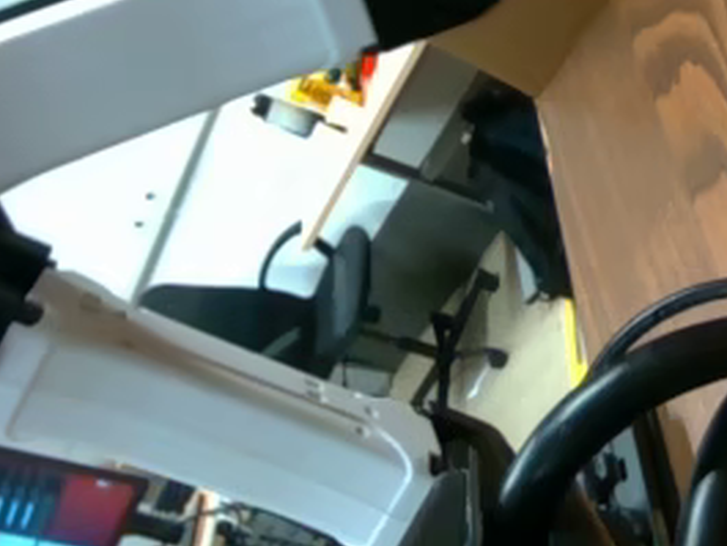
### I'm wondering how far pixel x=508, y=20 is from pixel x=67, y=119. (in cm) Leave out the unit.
60.6

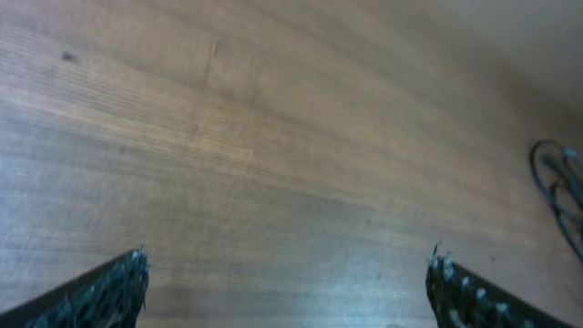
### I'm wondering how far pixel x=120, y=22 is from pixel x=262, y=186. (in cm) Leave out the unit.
13.4

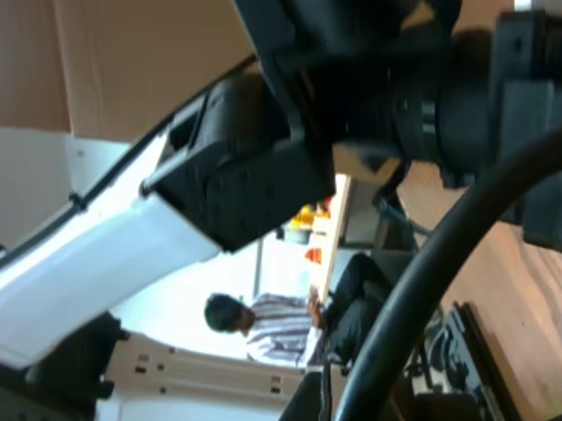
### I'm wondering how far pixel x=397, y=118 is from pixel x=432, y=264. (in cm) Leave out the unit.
13.4

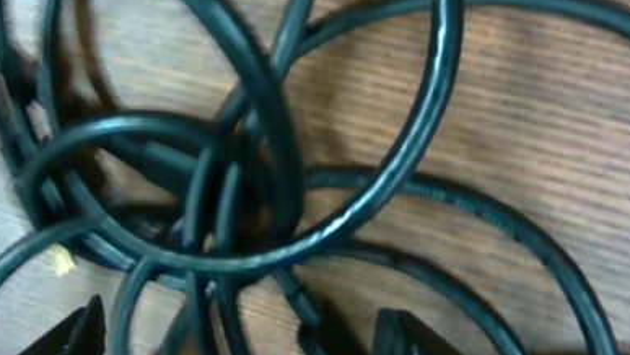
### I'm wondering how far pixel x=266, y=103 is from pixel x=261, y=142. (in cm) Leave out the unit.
3.0

